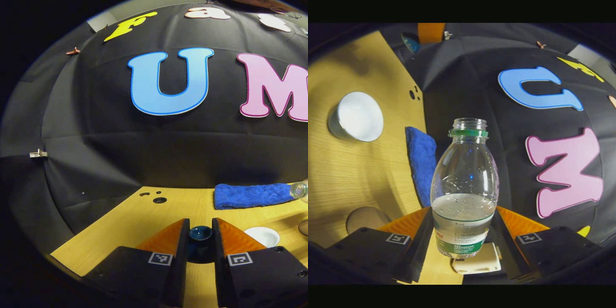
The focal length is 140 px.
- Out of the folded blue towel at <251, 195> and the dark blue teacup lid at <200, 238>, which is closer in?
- The dark blue teacup lid is closer.
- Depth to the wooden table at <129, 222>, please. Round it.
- Depth: 35 cm.
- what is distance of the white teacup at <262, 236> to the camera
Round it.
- Close to 16 cm.
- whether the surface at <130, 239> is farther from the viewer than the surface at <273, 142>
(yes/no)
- No.
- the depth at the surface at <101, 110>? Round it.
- It's 53 cm away.
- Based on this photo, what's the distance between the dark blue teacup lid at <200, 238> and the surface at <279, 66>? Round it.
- Somewhere around 64 cm.
